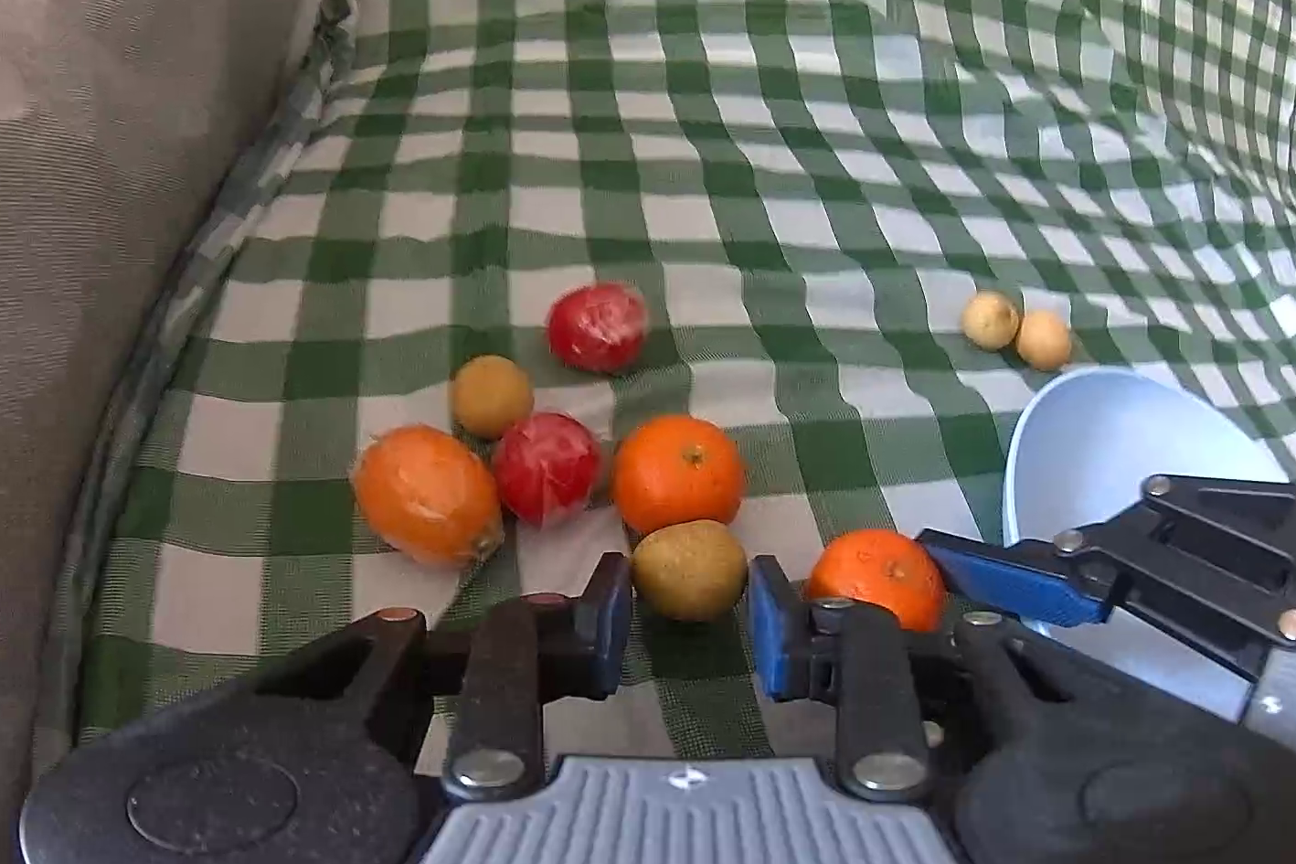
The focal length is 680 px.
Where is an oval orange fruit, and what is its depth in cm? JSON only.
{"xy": [428, 494], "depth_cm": 16.4}
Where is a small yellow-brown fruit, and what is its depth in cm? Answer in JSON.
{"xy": [690, 568], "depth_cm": 14.8}
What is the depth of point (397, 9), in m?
0.376
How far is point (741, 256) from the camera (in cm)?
29.8
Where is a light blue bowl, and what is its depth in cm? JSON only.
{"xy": [1120, 437], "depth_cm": 25.9}
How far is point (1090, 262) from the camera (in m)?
0.367
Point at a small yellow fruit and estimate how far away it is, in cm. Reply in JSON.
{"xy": [492, 397], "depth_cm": 20.3}
